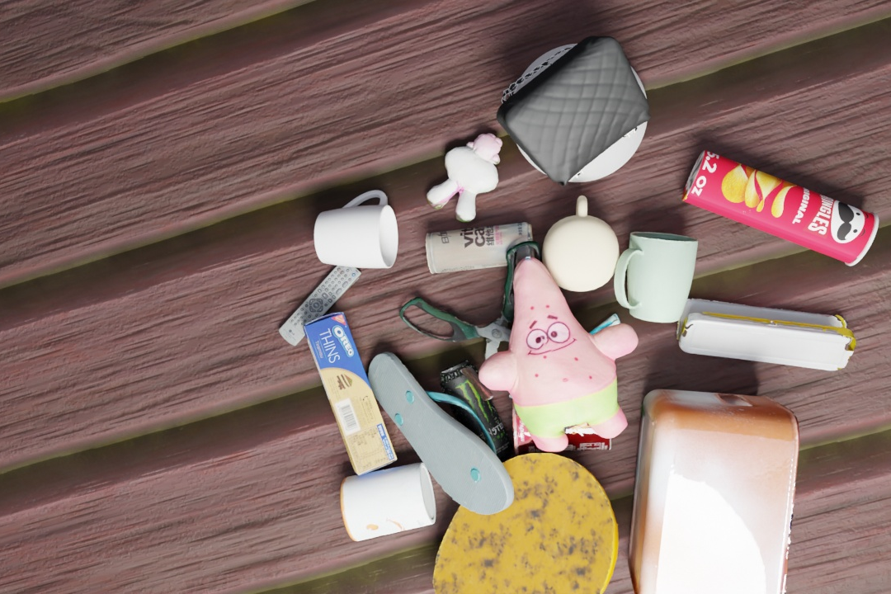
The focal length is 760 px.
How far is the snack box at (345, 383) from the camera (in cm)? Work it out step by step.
Edges: (322, 316), (378, 469)
Physical span ~ 21.2 cm
Span in pixels = sqrt((378 - 322)**2 + (469 - 316)**2) = 163 px
Depth = focal length * physical span / span in pixels = 760 * 21.2 / 163 = 98.8 cm
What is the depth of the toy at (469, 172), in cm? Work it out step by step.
Edges: (496, 135), (456, 219)
Physical span ~ 12.0 cm
Span in pixels = sqrt((496 - 456)**2 + (219 - 135)**2) = 93 px
Depth = focal length * physical span / span in pixels = 760 * 12.0 / 93 = 98.1 cm
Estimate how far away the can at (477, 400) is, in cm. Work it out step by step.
Edges: (449, 367), (505, 459)
Physical span ~ 14.0 cm
Span in pixels = sqrt((505 - 449)**2 + (459 - 367)**2) = 108 px
Depth = focal length * physical span / span in pixels = 760 * 14.0 / 108 = 98.5 cm
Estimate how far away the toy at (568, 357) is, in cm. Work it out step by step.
Edges: (523, 259), (615, 437)
Physical span ~ 23.7 cm
Span in pixels = sqrt((615 - 523)**2 + (437 - 259)**2) = 200 px
Depth = focal length * physical span / span in pixels = 760 * 23.7 / 200 = 90.1 cm
